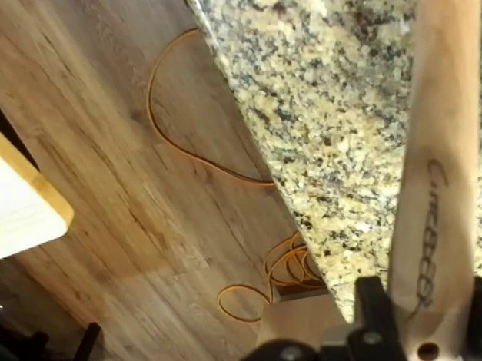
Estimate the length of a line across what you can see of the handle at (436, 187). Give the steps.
Actual span ≈ 1.9 cm
Edge pixels: (401, 186), (475, 190)
Span in pixels = √((475 - 401)² + (190 - 186)²) = 74 px
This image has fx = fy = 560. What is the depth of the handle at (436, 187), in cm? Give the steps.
Distance = focal length × actual span / span in pixels = 560 × 1.9 / 74 = 14.4 cm
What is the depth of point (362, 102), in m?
0.393
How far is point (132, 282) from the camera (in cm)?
192.4
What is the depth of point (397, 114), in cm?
39.9
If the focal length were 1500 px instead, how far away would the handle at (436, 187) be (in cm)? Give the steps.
Distance = focal length × actual span / span in pixels = 1500 × 1.9 / 74 = 38.5 cm
